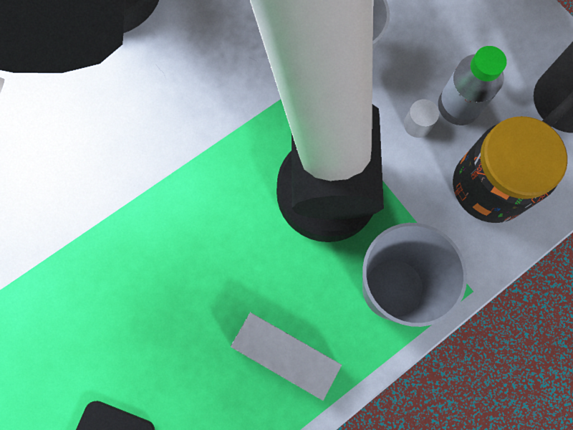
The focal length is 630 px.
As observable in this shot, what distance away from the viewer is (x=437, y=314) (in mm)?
541

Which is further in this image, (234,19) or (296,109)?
(234,19)

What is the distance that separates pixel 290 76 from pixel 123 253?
35.1 centimetres

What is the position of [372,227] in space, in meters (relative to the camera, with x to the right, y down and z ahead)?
(0.087, 0.013, 0.639)

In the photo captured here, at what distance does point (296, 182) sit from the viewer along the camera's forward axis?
526 millimetres

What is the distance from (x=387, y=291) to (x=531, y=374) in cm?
75.2

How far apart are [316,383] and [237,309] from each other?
0.344 feet

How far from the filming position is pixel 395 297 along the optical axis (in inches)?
24.30

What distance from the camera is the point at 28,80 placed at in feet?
2.198

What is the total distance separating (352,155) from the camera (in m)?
0.460

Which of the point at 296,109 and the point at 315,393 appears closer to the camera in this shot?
the point at 296,109

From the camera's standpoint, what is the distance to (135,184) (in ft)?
2.113

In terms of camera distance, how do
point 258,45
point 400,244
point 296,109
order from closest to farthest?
point 296,109 → point 400,244 → point 258,45

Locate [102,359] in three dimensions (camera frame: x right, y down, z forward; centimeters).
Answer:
(-17.7, 13.8, 59.9)

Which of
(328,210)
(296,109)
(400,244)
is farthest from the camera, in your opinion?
(400,244)

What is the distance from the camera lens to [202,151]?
0.655 m

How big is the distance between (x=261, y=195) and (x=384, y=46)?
0.218m

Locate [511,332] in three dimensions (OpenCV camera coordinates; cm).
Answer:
(44.6, 23.2, 124.2)

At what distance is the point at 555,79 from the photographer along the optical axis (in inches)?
24.72

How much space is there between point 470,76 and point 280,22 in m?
0.360

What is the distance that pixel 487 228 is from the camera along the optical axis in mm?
642

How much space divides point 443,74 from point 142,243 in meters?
0.369

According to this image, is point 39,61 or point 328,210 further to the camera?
point 328,210
